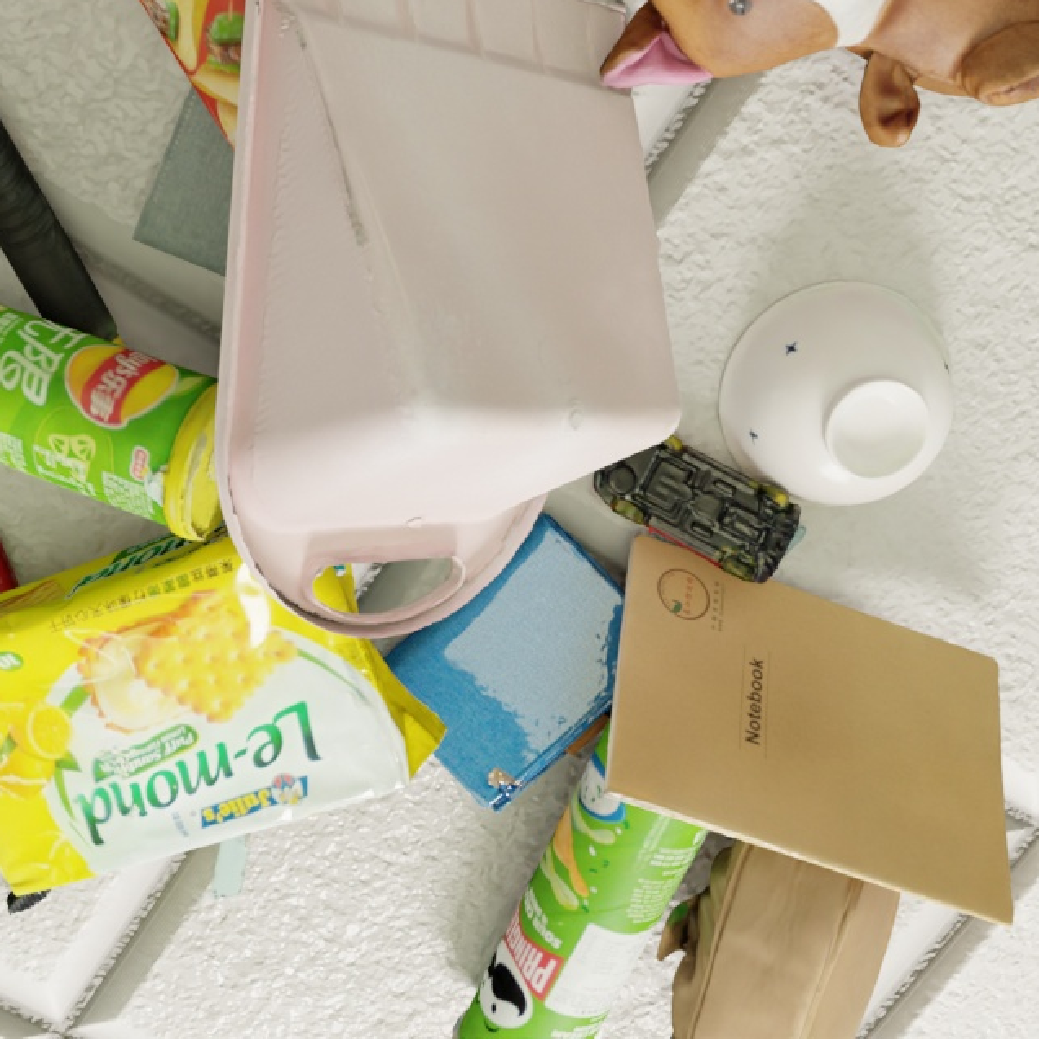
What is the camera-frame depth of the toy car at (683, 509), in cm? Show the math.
Edges: (595, 471), (778, 567)
Physical size across the view ≈ 10.4 cm
Size in pixels = sqrt((778 - 595)^2 + (567 - 471)^2) = 207 px
Focal length ≈ 1500 px
Depth = focal length * physical size / size in pixels = 1500 * 10.4 / 207 = 75.4 cm
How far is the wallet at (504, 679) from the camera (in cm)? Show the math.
Edges: (435, 753), (621, 588)
Physical size across the view ≈ 12.8 cm
Size in pixels = sqrt((621 - 435)^2 + (753 - 588)^2) = 249 px
Depth = focal length * physical size / size in pixels = 1500 * 12.8 / 249 = 77.1 cm
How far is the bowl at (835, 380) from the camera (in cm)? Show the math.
Edges: (718, 394), (952, 394)
Physical size across the view ≈ 11.3 cm
Size in pixels = 952 - 718 = 234 px
Depth = focal length * physical size / size in pixels = 1500 * 11.3 / 234 = 72.4 cm
